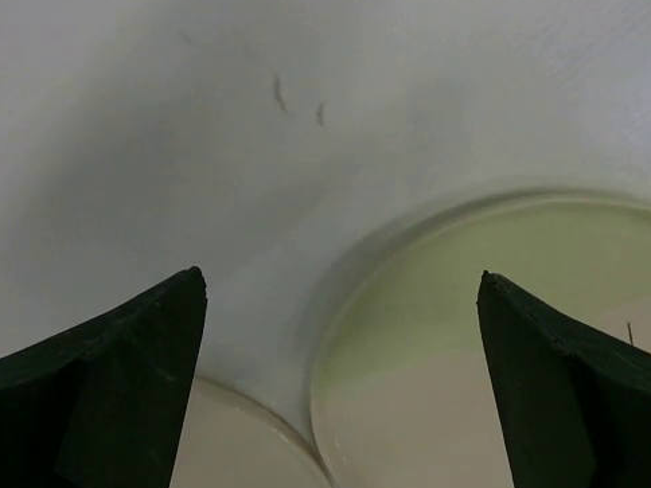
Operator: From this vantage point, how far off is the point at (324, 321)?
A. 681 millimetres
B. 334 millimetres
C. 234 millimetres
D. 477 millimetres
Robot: C.
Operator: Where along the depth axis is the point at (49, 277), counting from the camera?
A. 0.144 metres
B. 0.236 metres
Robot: B.
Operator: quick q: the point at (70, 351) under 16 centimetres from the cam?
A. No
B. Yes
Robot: B.
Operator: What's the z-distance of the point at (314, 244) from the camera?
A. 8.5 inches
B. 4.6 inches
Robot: A.
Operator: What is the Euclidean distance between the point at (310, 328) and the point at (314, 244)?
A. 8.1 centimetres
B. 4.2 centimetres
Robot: B.
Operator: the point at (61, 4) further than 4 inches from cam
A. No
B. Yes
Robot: B.
